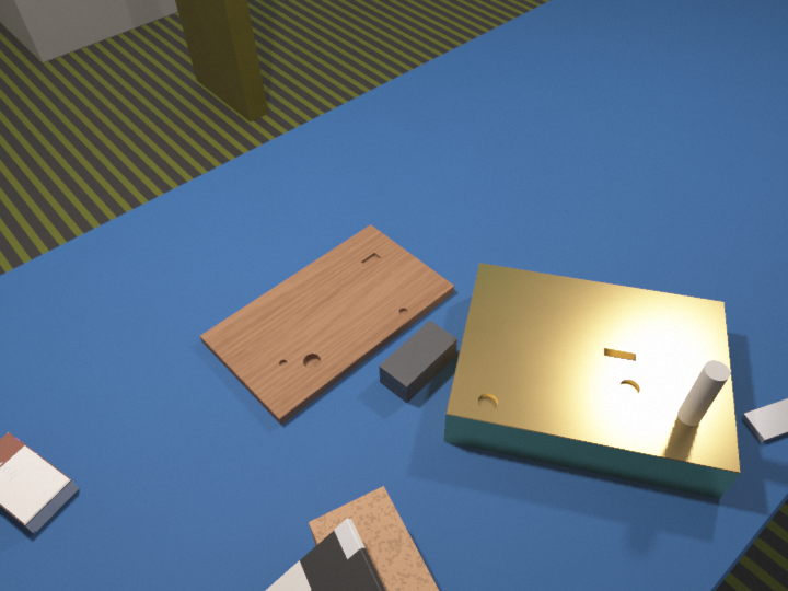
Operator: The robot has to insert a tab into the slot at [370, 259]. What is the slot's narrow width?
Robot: around 0.8 centimeters
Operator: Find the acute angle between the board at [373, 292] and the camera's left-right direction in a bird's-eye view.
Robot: around 43 degrees
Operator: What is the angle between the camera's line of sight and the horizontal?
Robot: around 49 degrees
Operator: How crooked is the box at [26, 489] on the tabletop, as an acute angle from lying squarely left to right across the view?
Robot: around 33 degrees
